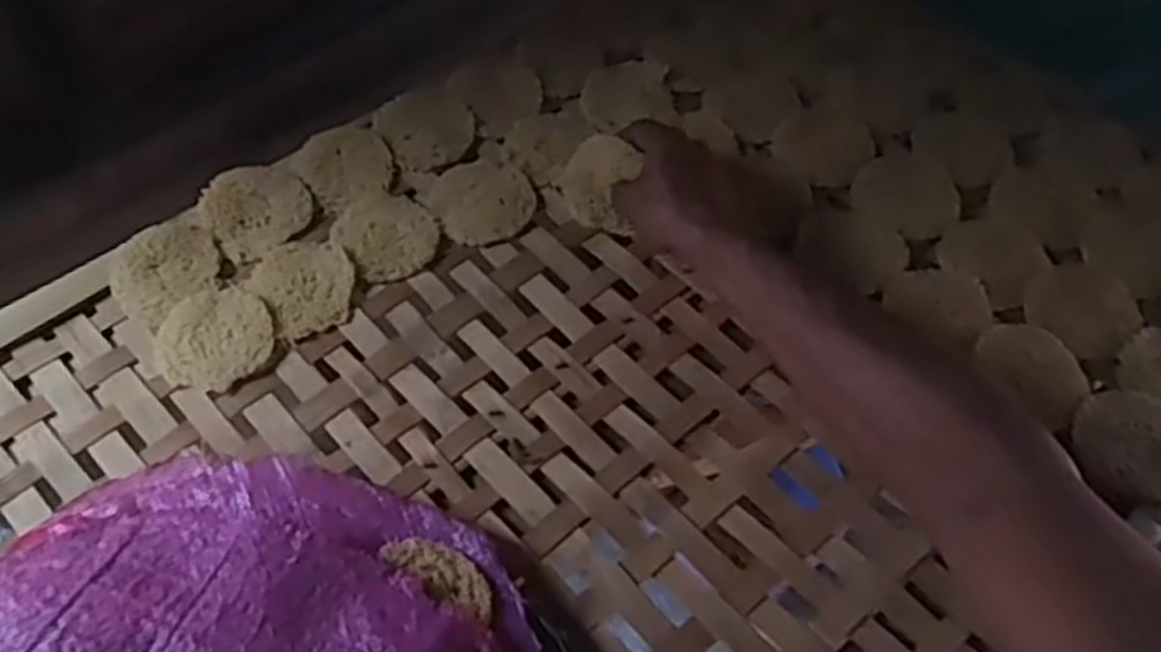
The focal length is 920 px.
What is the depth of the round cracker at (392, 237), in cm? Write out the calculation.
Edge pixels: (358, 199), (417, 272)
True span: about 7.0 cm
Span in the image = sqrt((417 - 358)^2 + (272 - 199)^2) = 94 px
Depth = focal length * true span / span in the image = 920 * 7.0 / 94 = 68.5 cm
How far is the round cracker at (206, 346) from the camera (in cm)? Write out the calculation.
Edge pixels: (152, 339), (276, 339)
True span: about 8.5 cm
Span in the image = 276 - 152 = 124 px
Depth = focal length * true span / span in the image = 920 * 8.5 / 124 = 63.1 cm
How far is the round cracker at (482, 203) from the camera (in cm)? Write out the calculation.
Edge pixels: (425, 201), (537, 201)
True span: about 8.6 cm
Span in the image = 537 - 425 = 112 px
Depth = focal length * true span / span in the image = 920 * 8.6 / 112 = 70.6 cm
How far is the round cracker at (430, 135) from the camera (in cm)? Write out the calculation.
Edge pixels: (373, 126), (475, 126)
True span: about 8.3 cm
Span in the image = 475 - 373 = 102 px
Depth = focal length * true span / span in the image = 920 * 8.3 / 102 = 74.9 cm
